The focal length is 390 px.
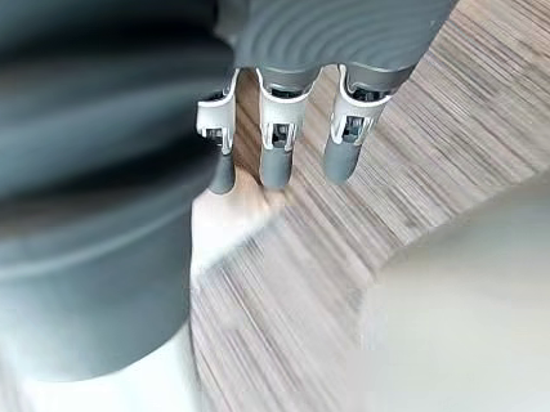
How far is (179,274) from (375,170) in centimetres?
55.9

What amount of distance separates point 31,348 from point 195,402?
0.116ft

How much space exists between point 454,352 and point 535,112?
0.544 metres

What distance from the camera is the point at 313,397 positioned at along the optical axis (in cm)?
59.1

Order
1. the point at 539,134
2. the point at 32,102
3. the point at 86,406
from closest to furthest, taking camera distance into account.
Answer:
the point at 32,102 < the point at 86,406 < the point at 539,134

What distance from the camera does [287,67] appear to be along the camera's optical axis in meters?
0.088

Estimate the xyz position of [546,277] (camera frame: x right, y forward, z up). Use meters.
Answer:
(0.053, 0.079, -0.014)

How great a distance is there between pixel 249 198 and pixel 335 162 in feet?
1.659

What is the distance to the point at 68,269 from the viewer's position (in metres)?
0.055

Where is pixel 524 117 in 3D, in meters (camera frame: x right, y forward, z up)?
(0.317, 0.520, 0.111)

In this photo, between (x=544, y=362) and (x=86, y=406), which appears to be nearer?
(x=86, y=406)

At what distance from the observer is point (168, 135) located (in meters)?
0.060

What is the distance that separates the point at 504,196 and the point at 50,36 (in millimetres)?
97

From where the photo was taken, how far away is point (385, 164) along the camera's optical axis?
1.948 ft

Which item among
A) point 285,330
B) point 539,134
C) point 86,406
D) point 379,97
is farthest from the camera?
point 285,330

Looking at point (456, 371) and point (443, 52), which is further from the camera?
point (443, 52)

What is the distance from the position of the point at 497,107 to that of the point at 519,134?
4.6cm

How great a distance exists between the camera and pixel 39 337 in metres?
0.060

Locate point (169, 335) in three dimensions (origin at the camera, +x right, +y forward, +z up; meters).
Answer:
(-0.020, 0.072, -0.024)

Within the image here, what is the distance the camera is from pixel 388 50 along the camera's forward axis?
0.303 ft

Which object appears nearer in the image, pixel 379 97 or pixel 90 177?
pixel 90 177

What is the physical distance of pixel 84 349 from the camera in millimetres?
62

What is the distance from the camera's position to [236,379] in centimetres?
65.8
